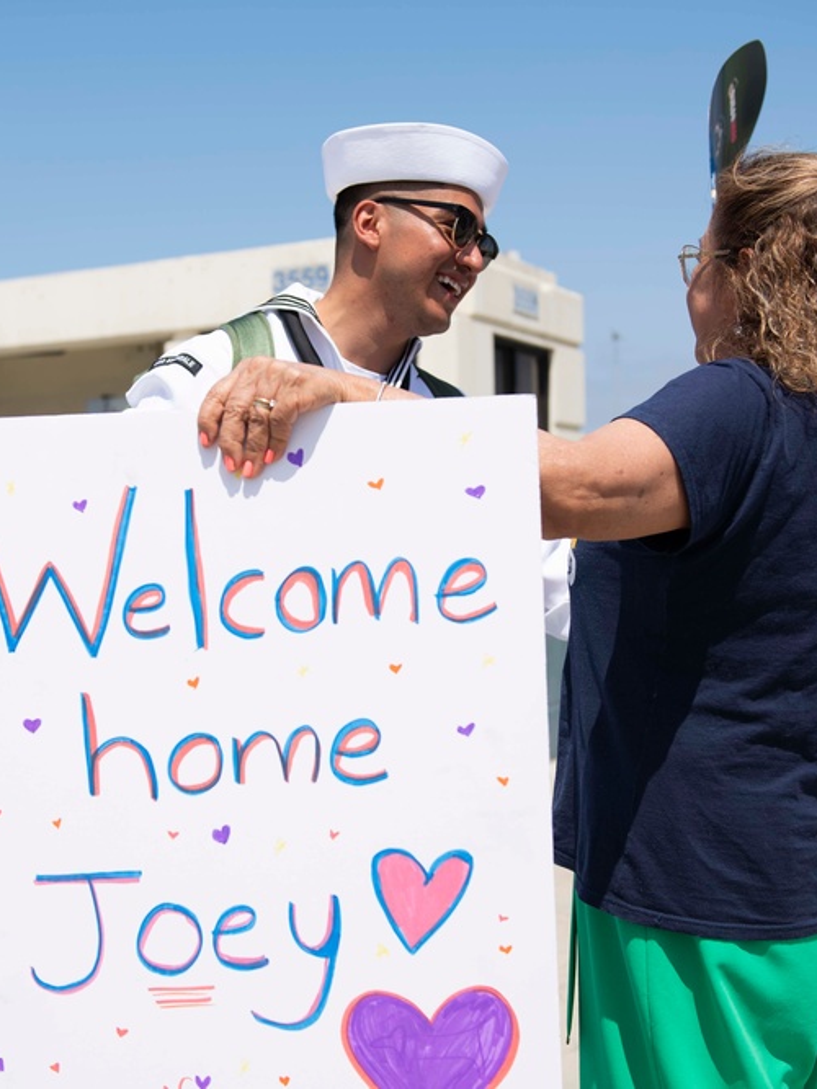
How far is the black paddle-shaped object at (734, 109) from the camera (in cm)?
218.2
